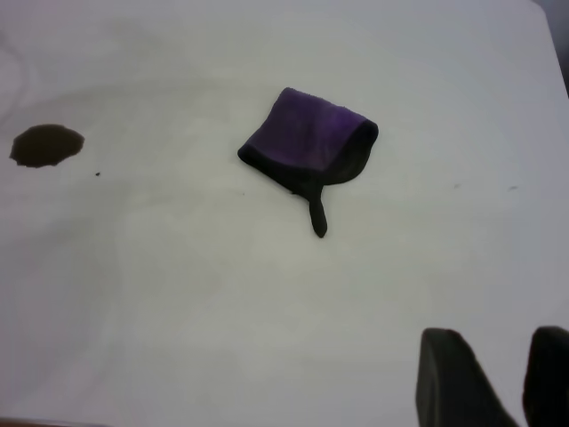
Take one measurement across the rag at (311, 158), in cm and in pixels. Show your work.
True size ≈ 11.3 cm
Opposite edges: (259, 128), (349, 181)
Apparent size = √((349 − 259)² + (181 − 128)²) = 104 px
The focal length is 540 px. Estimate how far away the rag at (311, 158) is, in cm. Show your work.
Depth = focal length × true size / apparent size = 540 × 11.3 / 104 = 58.7 cm
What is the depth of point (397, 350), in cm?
47.9
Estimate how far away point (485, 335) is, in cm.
48.8
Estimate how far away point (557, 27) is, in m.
0.732
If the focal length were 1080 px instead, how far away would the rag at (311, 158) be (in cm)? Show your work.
Depth = focal length × true size / apparent size = 1080 × 11.3 / 104 = 117.3 cm
